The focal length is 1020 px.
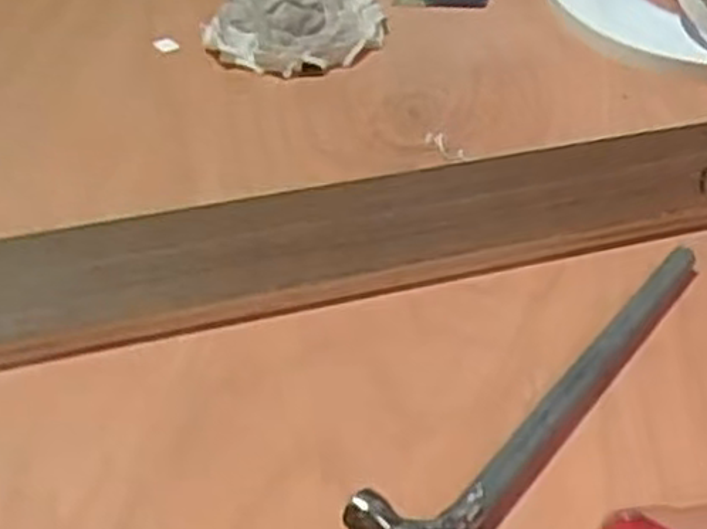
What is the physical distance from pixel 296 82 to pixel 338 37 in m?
0.069

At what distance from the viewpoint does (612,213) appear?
28.44 inches

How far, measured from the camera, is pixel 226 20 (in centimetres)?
89.4

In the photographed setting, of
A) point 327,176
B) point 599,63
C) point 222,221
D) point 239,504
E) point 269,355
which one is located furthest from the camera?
point 599,63

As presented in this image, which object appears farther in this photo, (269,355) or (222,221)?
(222,221)

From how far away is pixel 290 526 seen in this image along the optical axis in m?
0.557

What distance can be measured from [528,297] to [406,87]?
255mm

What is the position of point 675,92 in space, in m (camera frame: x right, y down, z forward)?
(0.274, -0.146, 0.842)

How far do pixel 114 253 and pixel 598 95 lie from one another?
43.3cm

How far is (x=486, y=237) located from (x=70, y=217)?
295mm

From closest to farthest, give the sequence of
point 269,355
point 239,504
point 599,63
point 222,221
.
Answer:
point 239,504
point 269,355
point 222,221
point 599,63

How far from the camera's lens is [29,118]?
75.1 cm

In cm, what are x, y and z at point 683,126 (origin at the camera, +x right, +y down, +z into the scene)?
(26.6, -11.1, 79.8)

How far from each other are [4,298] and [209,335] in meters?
0.124

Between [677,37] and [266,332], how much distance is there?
0.506 meters

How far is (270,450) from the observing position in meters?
0.593

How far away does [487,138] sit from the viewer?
79.9 centimetres

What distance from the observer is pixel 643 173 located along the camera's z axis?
75.2cm

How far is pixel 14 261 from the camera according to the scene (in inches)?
25.98

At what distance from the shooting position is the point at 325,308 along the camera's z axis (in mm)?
671

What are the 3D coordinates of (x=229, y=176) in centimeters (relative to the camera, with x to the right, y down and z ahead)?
(-9.2, -6.6, 76.8)

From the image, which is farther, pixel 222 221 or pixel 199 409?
pixel 222 221

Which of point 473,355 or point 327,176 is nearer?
point 473,355
